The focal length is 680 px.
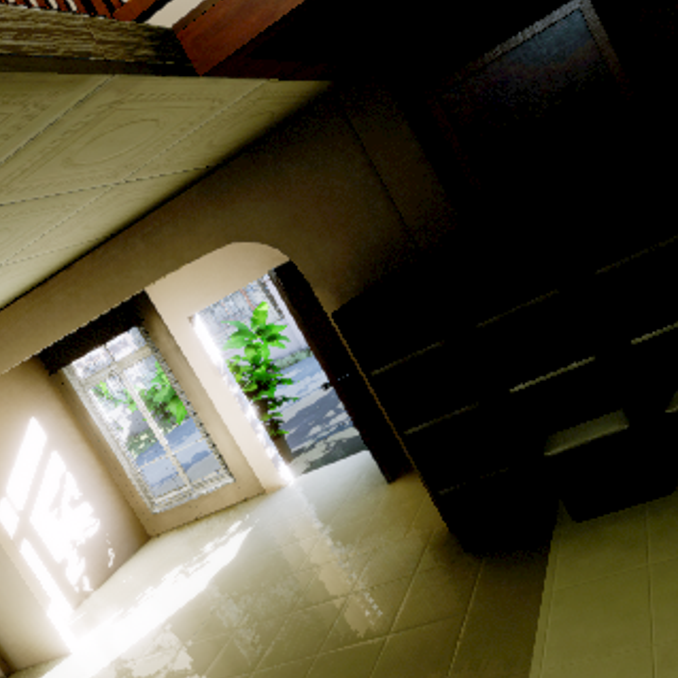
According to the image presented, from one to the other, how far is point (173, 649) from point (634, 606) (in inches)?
143

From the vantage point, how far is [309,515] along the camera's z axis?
6.40 metres

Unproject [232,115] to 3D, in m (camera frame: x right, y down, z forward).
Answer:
(-0.50, -1.10, 3.31)

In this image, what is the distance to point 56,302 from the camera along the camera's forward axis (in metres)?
5.23

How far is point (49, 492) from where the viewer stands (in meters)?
8.01

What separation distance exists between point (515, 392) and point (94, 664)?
434 cm

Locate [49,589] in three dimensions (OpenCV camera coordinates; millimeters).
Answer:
(-2889, 2521, 7622)

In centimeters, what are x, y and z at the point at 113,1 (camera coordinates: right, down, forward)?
(-84, -129, 261)

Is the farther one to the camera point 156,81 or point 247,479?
point 247,479

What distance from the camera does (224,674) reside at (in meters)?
4.57

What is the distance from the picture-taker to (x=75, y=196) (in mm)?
3351

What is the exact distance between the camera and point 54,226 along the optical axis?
12.2ft

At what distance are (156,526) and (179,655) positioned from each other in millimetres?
3639

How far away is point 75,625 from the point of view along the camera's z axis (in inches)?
285

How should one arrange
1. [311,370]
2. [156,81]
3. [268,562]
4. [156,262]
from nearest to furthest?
[156,81] → [156,262] → [268,562] → [311,370]

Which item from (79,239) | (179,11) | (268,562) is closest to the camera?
(179,11)

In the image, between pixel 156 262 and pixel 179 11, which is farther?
pixel 156 262

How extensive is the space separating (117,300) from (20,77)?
3220 mm

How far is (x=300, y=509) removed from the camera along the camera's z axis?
6.70m

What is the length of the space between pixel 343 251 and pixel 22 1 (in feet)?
7.37

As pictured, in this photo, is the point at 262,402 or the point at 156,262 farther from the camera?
the point at 262,402

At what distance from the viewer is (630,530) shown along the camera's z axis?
346 centimetres

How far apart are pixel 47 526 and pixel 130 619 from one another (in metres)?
1.90
